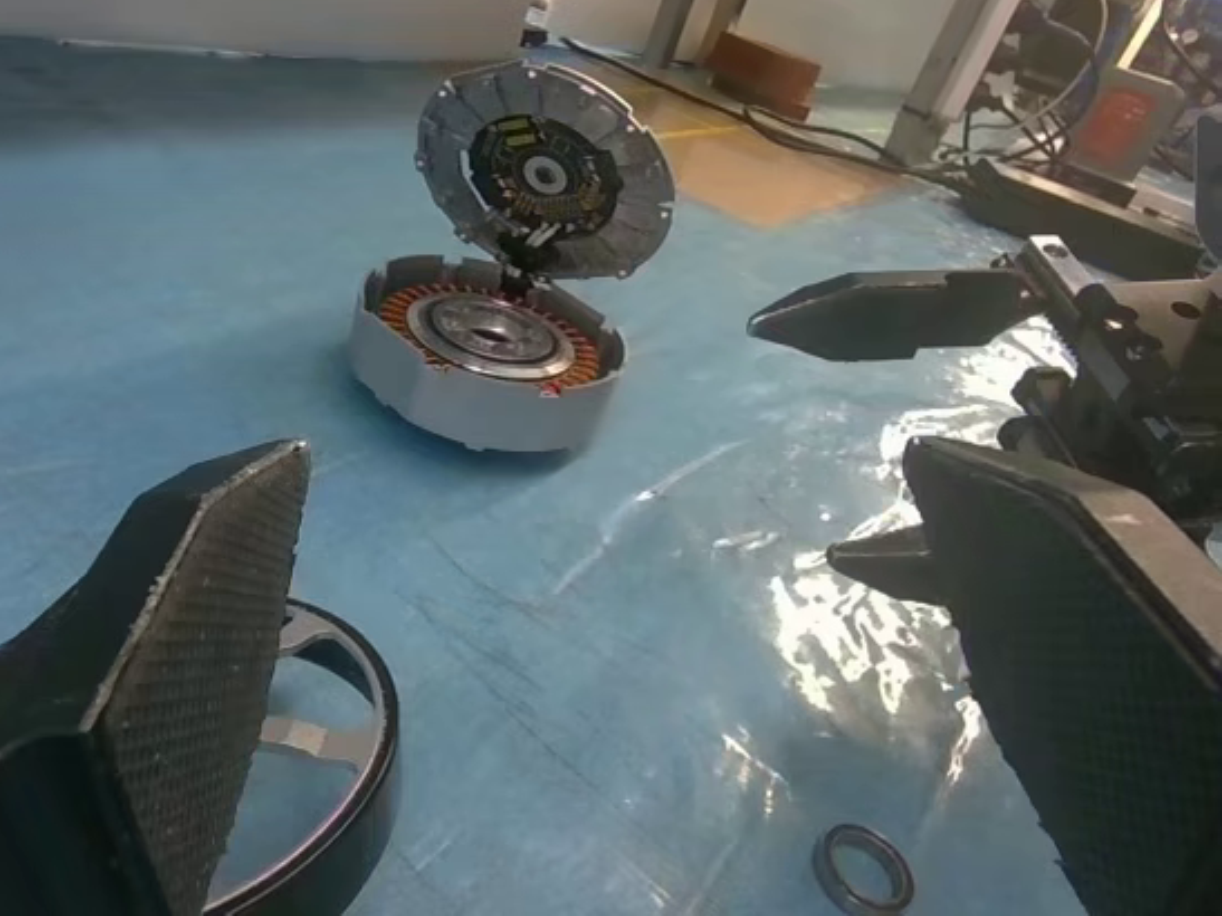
### How wide does the hand have to open to take the lid at (543, 173) (cm)? A rough figure will do. Answer in JSON.
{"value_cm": 9}

### Say the depth of the lid at (543, 173). I need it in cm. A rough figure will do. Answer in JSON.
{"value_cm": 30}

